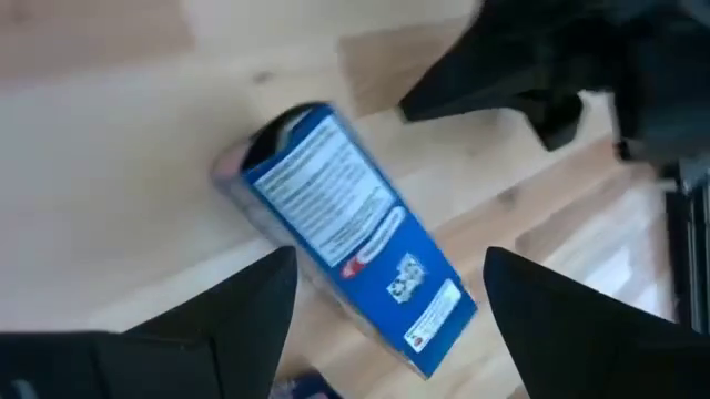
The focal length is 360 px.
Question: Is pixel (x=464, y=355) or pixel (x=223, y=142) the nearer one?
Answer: Pixel (x=223, y=142)

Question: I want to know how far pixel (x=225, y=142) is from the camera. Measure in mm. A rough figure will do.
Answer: Approx. 177 mm

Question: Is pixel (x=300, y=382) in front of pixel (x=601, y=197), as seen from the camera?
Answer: Yes

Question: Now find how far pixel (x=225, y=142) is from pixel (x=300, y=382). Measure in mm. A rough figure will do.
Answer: Approx. 139 mm

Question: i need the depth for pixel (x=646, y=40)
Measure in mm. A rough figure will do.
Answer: Approx. 157 mm

